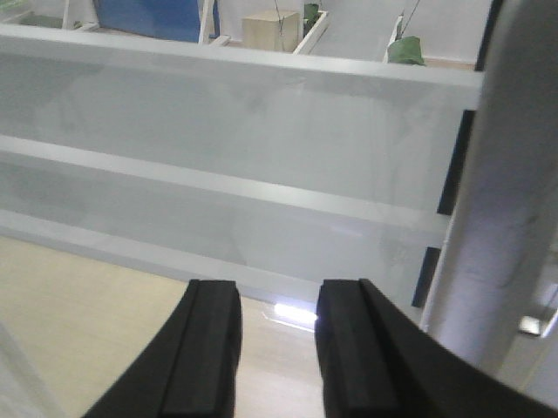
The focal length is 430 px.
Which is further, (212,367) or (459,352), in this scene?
(459,352)

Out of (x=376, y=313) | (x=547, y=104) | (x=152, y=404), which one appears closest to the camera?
(x=152, y=404)

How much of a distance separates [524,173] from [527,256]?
4.3 cm

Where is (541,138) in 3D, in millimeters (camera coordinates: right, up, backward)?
(102, 22, -169)

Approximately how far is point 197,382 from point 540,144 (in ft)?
0.515

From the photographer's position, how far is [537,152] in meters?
0.173

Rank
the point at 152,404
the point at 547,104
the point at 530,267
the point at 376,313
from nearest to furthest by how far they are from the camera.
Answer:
the point at 152,404 → the point at 376,313 → the point at 547,104 → the point at 530,267

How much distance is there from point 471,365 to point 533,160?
0.118 metres

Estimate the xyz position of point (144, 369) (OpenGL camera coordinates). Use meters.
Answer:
(-0.027, -0.035, -0.088)

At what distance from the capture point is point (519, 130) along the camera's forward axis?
172 mm

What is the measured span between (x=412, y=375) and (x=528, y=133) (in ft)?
0.426

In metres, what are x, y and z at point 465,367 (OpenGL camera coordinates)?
(0.036, -0.033, -0.085)

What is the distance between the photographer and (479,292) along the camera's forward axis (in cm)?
21.3

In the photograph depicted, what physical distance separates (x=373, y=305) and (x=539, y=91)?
112mm

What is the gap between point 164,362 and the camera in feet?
0.297

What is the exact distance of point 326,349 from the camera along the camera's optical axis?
0.357 ft

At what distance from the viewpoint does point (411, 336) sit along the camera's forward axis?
96 mm

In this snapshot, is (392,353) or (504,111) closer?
(392,353)

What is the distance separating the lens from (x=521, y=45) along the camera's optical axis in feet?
0.515

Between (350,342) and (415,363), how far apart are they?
1.8 cm

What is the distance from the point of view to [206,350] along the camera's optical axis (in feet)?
0.310

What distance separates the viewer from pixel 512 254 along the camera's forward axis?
0.200 m

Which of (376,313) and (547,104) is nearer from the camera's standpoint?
(376,313)
